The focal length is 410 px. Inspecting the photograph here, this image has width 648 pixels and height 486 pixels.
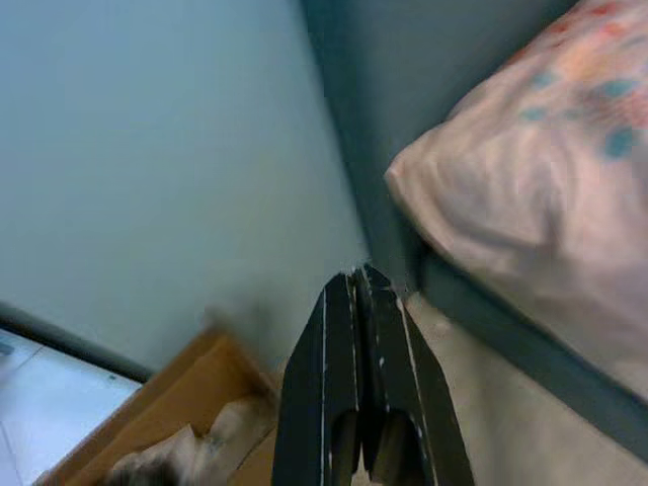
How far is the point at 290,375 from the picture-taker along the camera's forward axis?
0.080 meters

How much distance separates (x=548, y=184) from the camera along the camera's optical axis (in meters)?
0.422

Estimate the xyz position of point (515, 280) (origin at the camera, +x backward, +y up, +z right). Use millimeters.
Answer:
(-512, -46, 233)

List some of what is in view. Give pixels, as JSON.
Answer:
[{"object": "wooden box", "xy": [193, 399]}]

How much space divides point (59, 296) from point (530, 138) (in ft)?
1.726

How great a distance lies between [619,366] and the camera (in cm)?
51.5

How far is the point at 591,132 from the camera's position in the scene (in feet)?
1.382

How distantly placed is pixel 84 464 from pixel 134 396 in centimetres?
11.6

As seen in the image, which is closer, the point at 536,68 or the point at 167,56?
the point at 167,56

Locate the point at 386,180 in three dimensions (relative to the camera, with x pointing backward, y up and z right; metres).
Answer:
(-0.569, 0.085, 0.082)

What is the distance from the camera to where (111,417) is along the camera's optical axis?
0.537 metres

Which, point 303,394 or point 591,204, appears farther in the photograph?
point 591,204

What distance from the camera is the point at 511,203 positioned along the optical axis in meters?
0.447

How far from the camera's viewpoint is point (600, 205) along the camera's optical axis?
0.397 m

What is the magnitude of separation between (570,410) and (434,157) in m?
0.588

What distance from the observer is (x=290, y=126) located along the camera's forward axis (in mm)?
530

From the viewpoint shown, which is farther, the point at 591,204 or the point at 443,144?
the point at 443,144

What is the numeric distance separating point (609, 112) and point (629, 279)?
17.2cm
